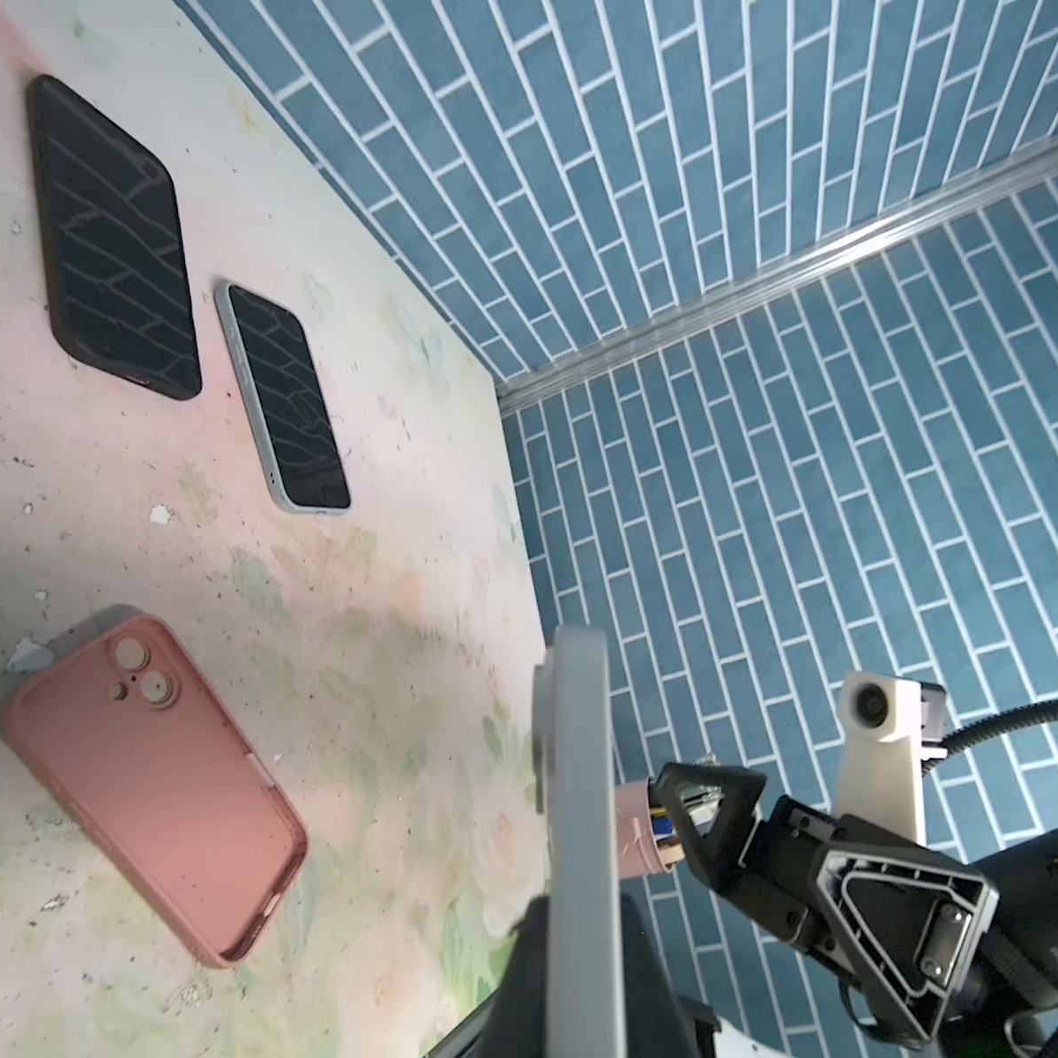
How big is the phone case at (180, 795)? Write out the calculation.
Actual span ≈ 15.2 cm
Edge pixels: (66, 659), (275, 907)
Span in the image = √((275 - 66)² + (907 - 659)²) = 324 px
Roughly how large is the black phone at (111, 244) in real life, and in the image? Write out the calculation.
Actual span ≈ 14.9 cm
Edge pixels: (92, 105), (130, 380)
Span in the image = √((130 - 92)² + (380 - 105)²) = 278 px
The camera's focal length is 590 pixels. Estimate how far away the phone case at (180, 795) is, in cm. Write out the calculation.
Distance = focal length · actual span / span in the image = 590 · 15.2 / 324 = 27.7 cm
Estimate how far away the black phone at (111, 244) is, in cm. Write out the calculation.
Distance = focal length · actual span / span in the image = 590 · 14.9 / 278 = 31.6 cm
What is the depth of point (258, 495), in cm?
37.8
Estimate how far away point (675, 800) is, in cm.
29.0
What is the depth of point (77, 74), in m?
0.34
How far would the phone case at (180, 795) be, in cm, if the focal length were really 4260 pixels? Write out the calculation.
Distance = focal length · actual span / span in the image = 4260 · 15.2 / 324 = 199.9 cm
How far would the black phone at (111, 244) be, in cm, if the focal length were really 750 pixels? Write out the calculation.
Distance = focal length · actual span / span in the image = 750 · 14.9 / 278 = 40.2 cm
